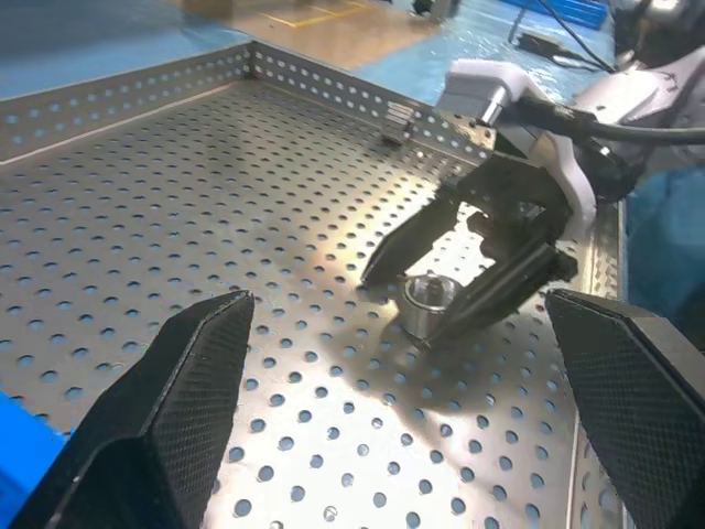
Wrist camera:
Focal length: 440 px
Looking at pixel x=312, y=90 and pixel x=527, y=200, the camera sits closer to pixel x=527, y=200.
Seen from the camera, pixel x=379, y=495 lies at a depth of 17.3 cm.
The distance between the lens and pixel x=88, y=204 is 27.5 cm.
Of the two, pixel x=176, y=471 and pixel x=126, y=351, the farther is pixel x=126, y=351.
